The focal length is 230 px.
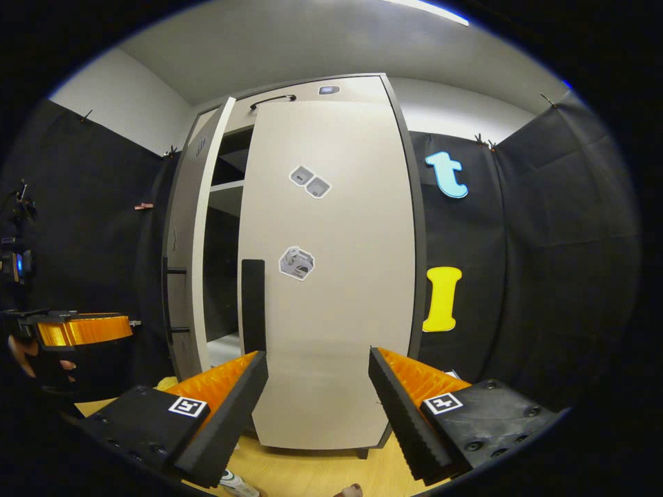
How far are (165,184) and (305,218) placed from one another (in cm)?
95.7

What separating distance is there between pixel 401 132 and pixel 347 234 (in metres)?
0.238

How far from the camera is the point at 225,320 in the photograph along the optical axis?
1.851 ft

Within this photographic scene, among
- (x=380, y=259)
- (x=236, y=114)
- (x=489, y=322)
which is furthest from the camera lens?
(x=489, y=322)

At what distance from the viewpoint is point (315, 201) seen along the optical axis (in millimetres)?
316

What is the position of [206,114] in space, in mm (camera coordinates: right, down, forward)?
(-344, -441, 441)

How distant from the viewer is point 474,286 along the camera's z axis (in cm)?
83.5

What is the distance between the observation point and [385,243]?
30.7 cm

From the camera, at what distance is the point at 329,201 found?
0.316 m

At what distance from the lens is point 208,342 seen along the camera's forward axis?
1.544ft

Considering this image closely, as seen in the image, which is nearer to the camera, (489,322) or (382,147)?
(382,147)

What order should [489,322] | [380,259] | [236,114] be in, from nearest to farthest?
[380,259] → [236,114] → [489,322]

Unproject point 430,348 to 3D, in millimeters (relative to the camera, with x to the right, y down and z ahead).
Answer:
(457, 501, 830)

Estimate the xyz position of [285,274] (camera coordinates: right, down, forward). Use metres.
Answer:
(-0.065, 0.042, 0.305)

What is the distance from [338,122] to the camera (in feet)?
1.103

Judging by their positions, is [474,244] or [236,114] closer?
[236,114]

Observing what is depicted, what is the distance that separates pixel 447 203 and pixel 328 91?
0.756 metres

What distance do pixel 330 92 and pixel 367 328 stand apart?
1.763 feet

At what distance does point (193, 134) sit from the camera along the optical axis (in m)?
0.432

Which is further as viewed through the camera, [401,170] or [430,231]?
[430,231]

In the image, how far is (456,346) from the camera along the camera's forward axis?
81.3 centimetres

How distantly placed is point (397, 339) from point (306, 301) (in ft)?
0.492

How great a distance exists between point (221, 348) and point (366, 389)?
1.231 feet
